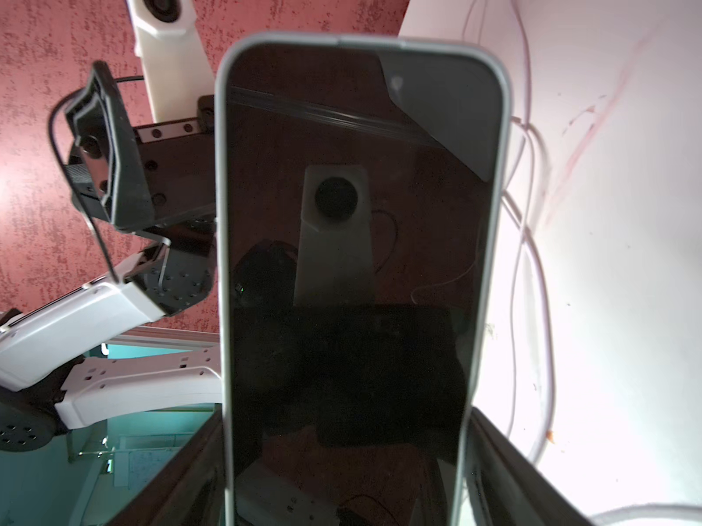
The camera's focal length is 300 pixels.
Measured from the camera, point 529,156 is 22.0 cm away.
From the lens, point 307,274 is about 8.2 cm away.
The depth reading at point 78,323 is 28.0 cm.
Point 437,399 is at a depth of 8.9 cm.
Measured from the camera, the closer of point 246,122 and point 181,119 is point 246,122.
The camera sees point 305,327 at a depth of 8.4 cm.
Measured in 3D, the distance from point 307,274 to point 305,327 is 1.4 cm.
